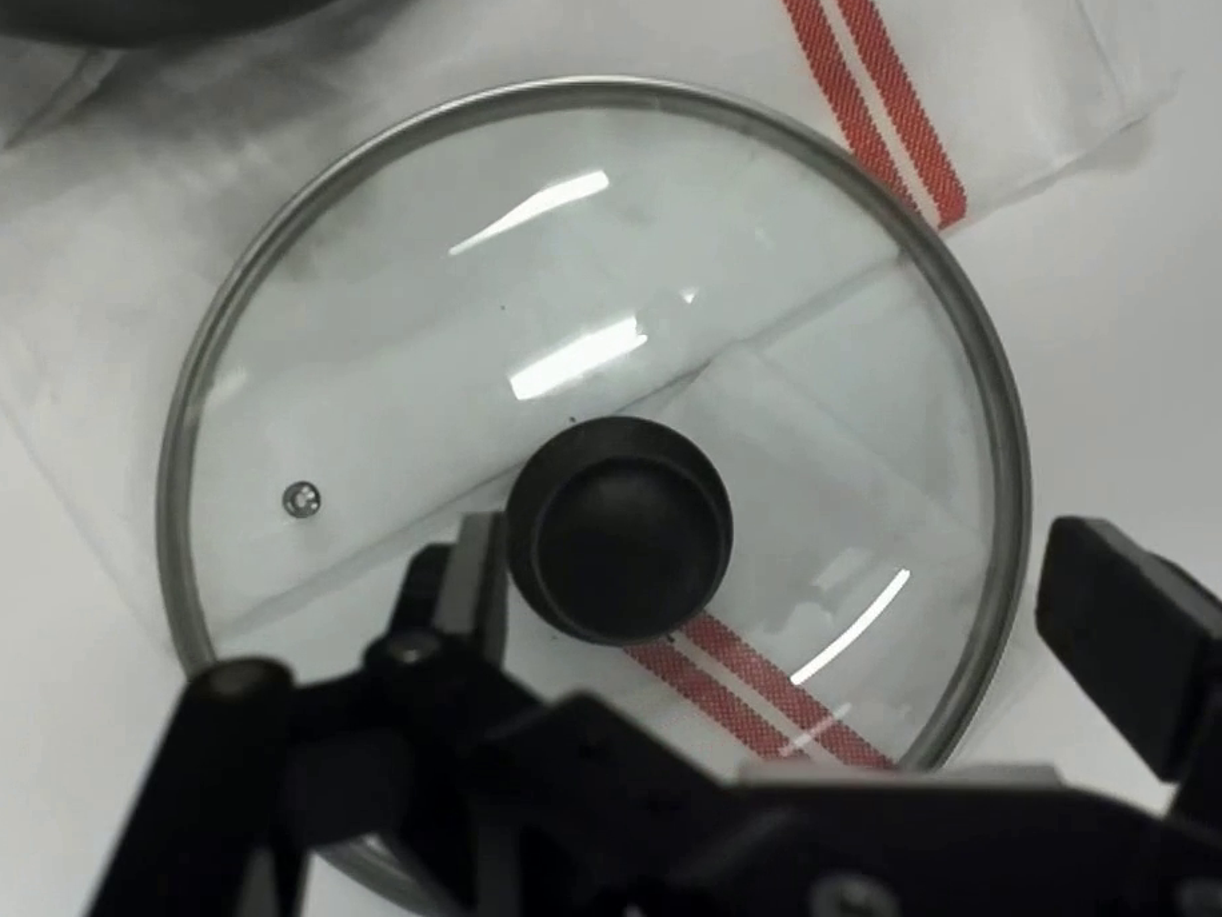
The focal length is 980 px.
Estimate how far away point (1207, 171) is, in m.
0.310
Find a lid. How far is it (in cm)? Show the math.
Location: (599, 251)
Edge pixels: (201, 331), (1028, 493)
Apparent size = sqrt((1028 - 201)^2 + (493 - 331)^2) = 843 px
True size ≈ 25.3 cm
Distance from the camera = focal length * true size / apparent size = 980 * 25.3 / 843 = 29.4 cm
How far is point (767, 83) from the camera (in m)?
0.295
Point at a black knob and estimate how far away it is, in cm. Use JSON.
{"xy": [617, 501], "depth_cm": 22.5}
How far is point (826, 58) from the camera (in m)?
0.296
